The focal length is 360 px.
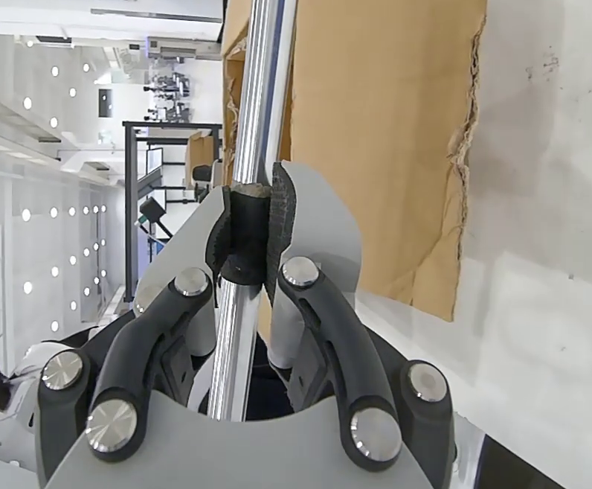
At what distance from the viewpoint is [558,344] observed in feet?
0.85

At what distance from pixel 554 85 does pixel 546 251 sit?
11.2cm

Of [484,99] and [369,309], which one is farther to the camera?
[369,309]

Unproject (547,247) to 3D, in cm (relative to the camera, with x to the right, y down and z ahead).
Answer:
(17.1, 0.3, 25.6)

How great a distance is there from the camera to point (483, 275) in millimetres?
313

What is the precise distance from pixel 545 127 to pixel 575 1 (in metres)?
0.08

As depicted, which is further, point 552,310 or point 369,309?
point 369,309

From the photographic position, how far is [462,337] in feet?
1.13

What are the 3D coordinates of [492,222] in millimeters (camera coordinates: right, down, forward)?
(156, -17, 297)

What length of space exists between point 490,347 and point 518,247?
89 mm

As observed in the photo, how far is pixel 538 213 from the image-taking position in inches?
10.17

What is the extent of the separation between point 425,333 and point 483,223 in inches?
5.47

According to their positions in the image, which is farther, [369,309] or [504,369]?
[369,309]

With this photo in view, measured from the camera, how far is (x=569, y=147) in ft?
0.75

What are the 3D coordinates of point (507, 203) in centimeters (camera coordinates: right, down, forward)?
(16.0, -3.0, 28.1)

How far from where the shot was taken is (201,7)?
424.2cm

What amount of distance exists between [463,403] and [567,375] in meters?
0.12

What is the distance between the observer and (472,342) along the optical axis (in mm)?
334

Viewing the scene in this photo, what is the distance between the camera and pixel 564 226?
24.2cm

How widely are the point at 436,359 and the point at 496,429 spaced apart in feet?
0.25

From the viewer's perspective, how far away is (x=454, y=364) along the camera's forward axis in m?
0.36
